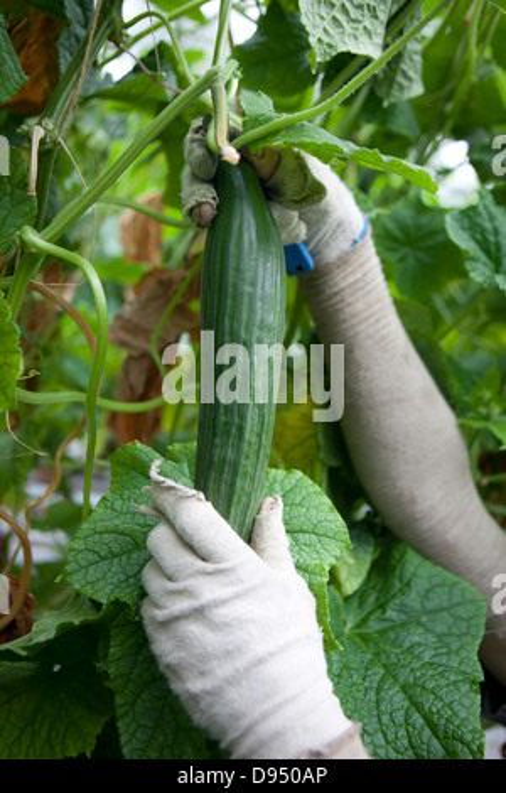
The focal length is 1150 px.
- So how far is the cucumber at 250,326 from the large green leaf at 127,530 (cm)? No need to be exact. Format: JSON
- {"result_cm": 19}
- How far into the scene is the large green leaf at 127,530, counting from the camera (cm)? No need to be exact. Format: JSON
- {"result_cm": 87}
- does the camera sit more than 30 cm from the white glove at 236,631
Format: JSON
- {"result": true}
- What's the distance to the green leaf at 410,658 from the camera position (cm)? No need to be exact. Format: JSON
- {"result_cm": 101}
